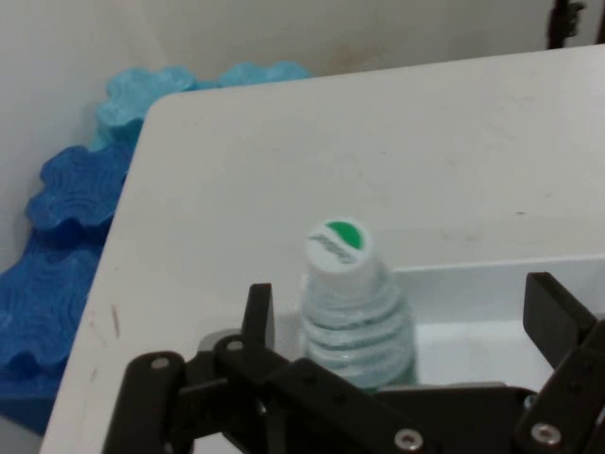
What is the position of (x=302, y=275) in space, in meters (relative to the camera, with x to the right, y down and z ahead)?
(-0.001, 0.041, 0.476)

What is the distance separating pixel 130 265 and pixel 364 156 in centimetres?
23.8

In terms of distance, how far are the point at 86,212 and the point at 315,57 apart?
61.2 cm

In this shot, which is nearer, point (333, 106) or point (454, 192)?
point (454, 192)

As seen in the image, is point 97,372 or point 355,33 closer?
point 97,372

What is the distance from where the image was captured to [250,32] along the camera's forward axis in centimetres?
103.5

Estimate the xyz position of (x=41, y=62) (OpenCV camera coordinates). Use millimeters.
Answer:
(-325, -203, 716)

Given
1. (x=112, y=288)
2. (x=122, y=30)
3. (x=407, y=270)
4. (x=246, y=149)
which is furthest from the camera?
(x=122, y=30)

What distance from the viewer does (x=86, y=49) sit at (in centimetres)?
82.3

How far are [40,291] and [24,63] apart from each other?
11.64 inches

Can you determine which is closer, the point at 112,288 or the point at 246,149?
the point at 112,288

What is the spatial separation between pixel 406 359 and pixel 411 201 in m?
0.231

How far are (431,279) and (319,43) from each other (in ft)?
2.520

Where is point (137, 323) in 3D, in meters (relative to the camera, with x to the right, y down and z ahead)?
(-0.138, 0.081, 0.477)

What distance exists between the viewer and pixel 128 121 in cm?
70.3

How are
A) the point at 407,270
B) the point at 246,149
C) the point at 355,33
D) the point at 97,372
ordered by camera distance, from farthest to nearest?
the point at 355,33, the point at 246,149, the point at 97,372, the point at 407,270

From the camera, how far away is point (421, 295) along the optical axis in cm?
39.4

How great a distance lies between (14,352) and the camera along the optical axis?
52.4 centimetres

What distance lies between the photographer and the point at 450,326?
1.385ft

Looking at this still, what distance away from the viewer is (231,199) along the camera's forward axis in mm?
542

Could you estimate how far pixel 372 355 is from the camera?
0.911 ft

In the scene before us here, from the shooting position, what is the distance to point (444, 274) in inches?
14.71

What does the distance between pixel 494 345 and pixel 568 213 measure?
0.137 meters
